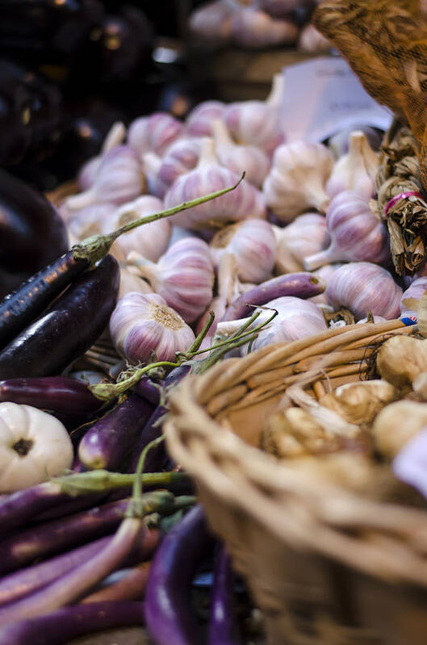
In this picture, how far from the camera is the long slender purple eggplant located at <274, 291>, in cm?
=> 51.7
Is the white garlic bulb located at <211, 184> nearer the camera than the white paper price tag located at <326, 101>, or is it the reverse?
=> white garlic bulb
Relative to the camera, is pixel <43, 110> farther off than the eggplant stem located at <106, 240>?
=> yes
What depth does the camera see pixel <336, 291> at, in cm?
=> 51.7
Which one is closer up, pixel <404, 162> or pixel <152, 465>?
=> pixel <152, 465>
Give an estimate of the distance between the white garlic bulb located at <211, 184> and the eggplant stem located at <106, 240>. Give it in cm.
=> 10.1
